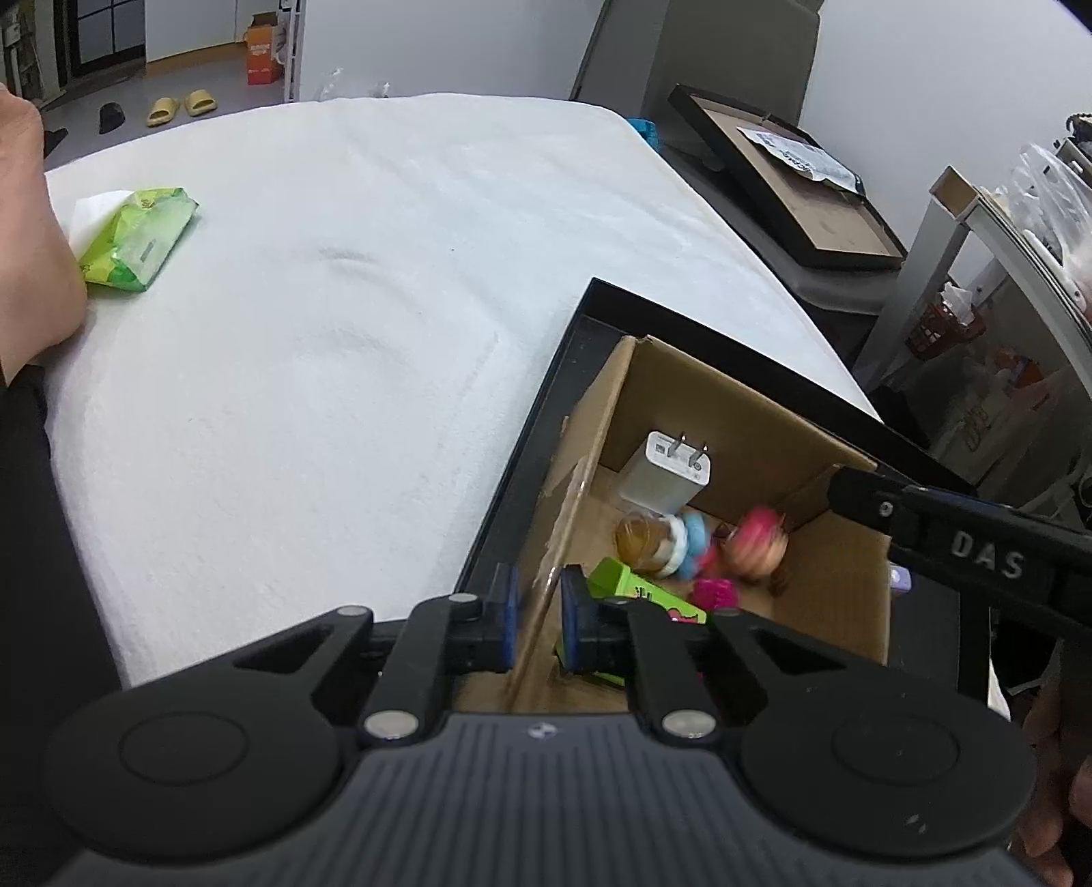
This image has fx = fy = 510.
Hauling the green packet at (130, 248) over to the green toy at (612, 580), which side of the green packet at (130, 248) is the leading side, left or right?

Right

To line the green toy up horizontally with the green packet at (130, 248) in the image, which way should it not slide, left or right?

Right

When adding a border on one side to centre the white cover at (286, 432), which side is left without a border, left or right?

Right

